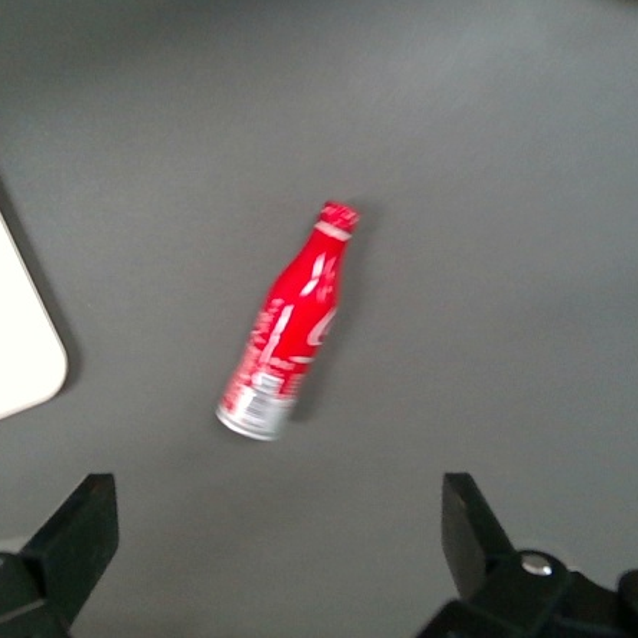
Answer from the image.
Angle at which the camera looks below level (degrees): 79
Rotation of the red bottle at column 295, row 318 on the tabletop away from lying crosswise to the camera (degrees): 66
